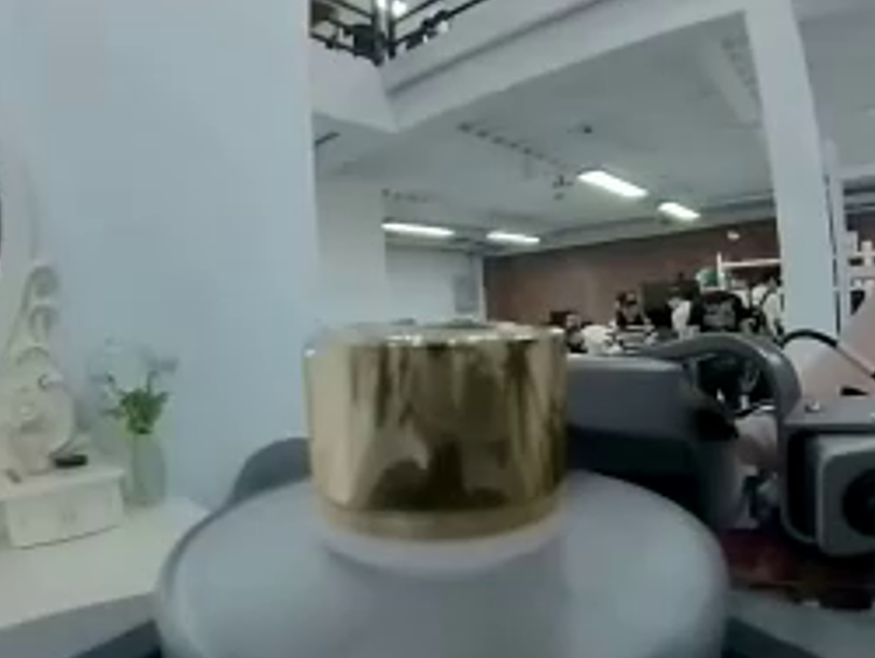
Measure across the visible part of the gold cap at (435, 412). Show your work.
Physical size ~ 3.2 cm
Endpoints: (435, 327), (435, 537)
Size in the image = 537 - 327 = 210 px
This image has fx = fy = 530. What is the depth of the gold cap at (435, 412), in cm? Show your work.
Depth = focal length * physical size / size in the image = 530 * 3.2 / 210 = 8.1 cm
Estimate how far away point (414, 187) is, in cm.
445.0
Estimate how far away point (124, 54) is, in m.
0.854
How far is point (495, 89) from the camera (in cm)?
303.2
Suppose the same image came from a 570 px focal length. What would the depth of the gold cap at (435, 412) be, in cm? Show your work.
Depth = focal length * physical size / size in the image = 570 * 3.2 / 210 = 8.7 cm
